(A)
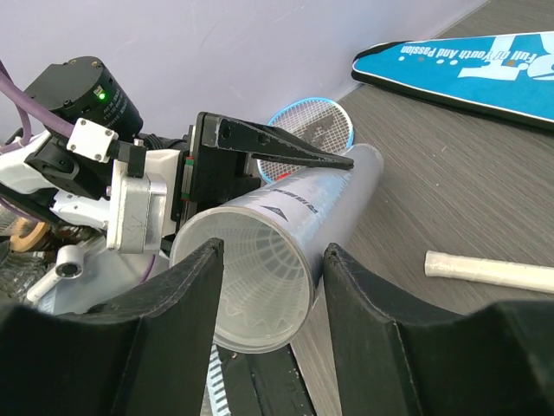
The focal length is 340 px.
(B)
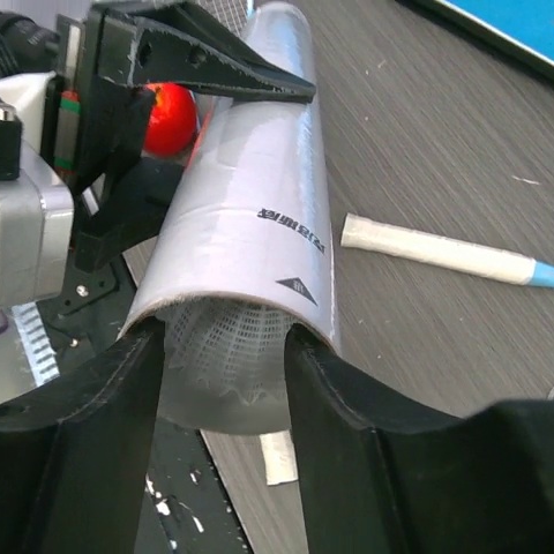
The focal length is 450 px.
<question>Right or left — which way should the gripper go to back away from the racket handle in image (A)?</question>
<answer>left</answer>
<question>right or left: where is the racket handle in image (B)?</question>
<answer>right</answer>
